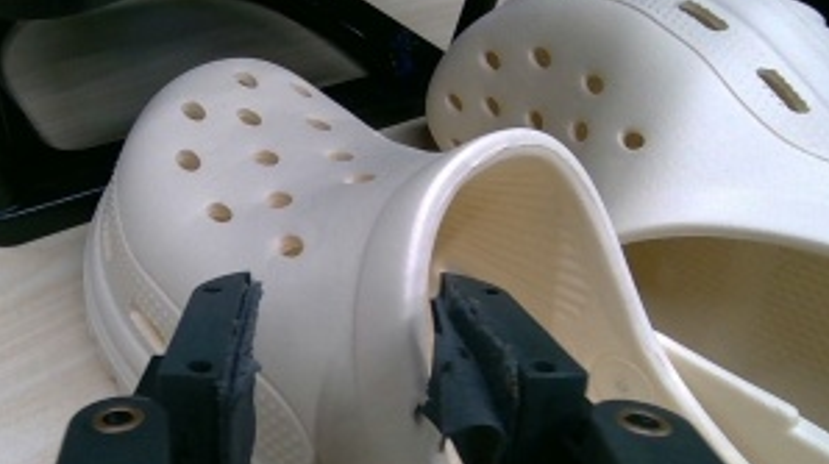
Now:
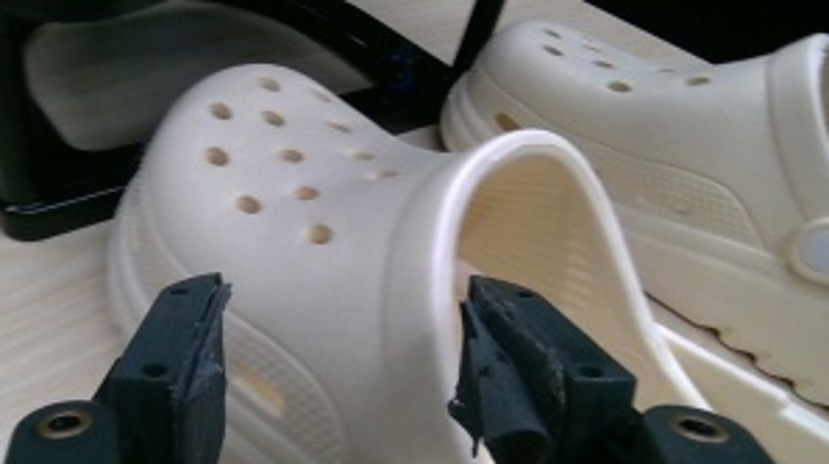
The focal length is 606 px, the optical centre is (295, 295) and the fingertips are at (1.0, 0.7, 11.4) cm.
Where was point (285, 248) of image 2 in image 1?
[256, 259]
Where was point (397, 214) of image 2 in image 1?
[372, 221]
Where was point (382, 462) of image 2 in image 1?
out of view
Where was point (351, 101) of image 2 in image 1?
[337, 94]
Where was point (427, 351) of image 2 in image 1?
[397, 361]
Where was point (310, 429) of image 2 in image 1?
[283, 453]
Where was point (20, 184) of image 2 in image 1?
out of view
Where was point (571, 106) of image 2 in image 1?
[564, 100]
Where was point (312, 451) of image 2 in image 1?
out of view
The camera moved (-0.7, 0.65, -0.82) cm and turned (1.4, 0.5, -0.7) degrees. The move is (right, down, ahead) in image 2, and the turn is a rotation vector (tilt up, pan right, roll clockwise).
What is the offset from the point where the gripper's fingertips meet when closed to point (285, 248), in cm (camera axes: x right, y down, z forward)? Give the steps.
In image 1: (256, 259)
Lens distortion: small
With the camera's turn undone = (256, 259) rotated by (-1.4, -0.5, 0.7) degrees = (251, 273)
Parallax in x = 251 - 285 = -34 px
Pixels from centre = 251 - 295 = -44 px
Depth = (focal length · move right - pixels from centre · move ahead) / parallax = (606 · (-0.7) - (-44) · (-0.82)) / (-34) = (-424.2 - 36.08) / (-34) = -460.28 / (-34) = 13.5 cm
Right of the camera = (x - centre x) · depth / focal length = (285 - 295) · 13.5 / 606 = -0.2 cm
Down from the camera = (y - centre y) · depth / focal length = (248 - 295) · 13.5 / 606 = -1.0 cm
From the fingertips = (right, down, depth) - fingertips = (-0.2, -1.0, 13.5) - (1.0, 0.7, 11.4) = (-1.2, -1.7, 2.1) cm
If I closed now, would that point be between the fingertips? no
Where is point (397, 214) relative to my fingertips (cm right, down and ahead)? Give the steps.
In image 1: (372, 221)
Lens distortion: small
With the camera's turn undone = (372, 221) rotated by (-1.4, -0.5, 0.7) degrees = (367, 237)
Parallax in x = 367 - 397 = -30 px
Pixels from centre = 367 - 295 = 72 px
Depth = (focal length · move right - pixels from centre · move ahead) / parallax = (606 · (-0.7) - 72 · (-0.82)) / (-30) = (-424.2 - (-59.04)) / (-30) = -365.16 / (-30) = 12.2 cm
Right of the camera = (x - centre x) · depth / focal length = (397 - 295) · 12.2 / 606 = 2.1 cm
Down from the camera = (y - centre y) · depth / focal length = (214 - 295) · 12.2 / 606 = -1.6 cm
From the fingertips = (right, down, depth) - fingertips = (2.1, -1.6, 12.2) - (1.0, 0.7, 11.4) = (1.1, -2.3, 0.8) cm
If I closed now, would that point be between the fingertips? no
